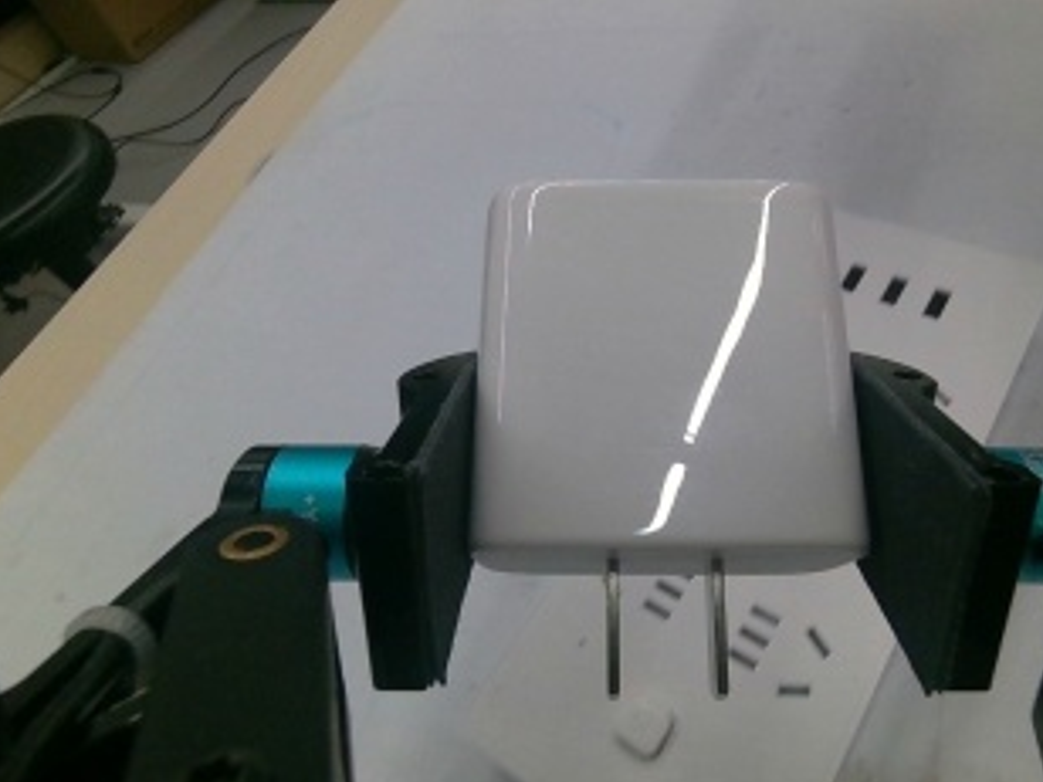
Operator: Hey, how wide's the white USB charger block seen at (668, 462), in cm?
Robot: 4.9 centimetres, roughly.
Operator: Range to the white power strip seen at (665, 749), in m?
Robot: Maybe 0.173 metres.
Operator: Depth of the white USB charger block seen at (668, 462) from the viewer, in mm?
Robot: I'd say 94 millimetres.
